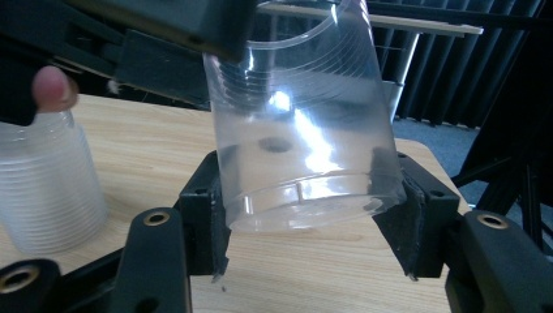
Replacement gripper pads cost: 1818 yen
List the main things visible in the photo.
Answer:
clear plastic cups, black gripper, wooden table, fingertip, dark blinds
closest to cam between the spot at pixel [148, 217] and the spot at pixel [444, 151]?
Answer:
the spot at pixel [148, 217]
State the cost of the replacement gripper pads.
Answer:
1818 yen
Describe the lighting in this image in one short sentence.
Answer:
Bright light glints off the clear plastic, while the background is dark.
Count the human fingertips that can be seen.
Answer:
one
